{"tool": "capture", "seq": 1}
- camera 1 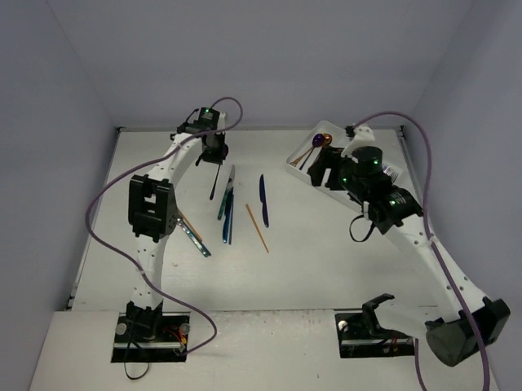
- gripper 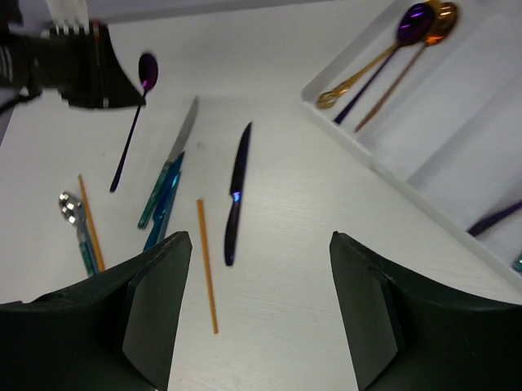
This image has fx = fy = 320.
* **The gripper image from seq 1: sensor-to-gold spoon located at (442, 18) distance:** 413 mm
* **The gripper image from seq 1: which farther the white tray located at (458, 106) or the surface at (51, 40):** The white tray located at (458, 106)
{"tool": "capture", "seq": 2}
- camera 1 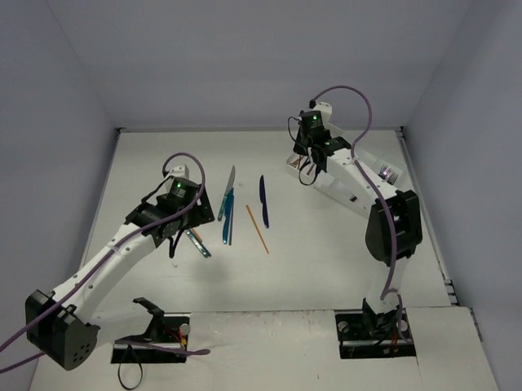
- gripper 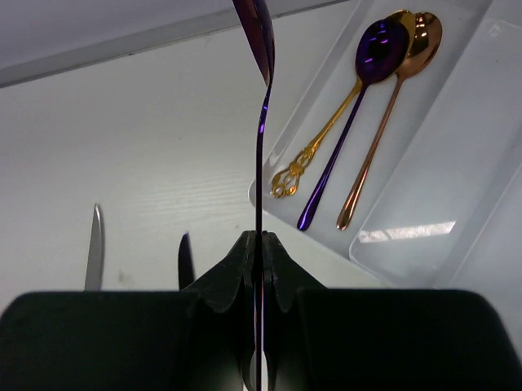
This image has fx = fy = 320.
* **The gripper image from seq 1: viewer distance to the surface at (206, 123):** 513 mm
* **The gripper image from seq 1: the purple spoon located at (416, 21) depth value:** 420 mm
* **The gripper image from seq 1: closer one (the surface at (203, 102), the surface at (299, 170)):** The surface at (299, 170)
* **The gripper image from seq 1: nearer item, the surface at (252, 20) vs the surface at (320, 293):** The surface at (320, 293)
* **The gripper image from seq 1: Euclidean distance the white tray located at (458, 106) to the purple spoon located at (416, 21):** 128 mm
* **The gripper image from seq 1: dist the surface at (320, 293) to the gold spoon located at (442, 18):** 387 mm
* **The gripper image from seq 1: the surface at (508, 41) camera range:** 397 mm
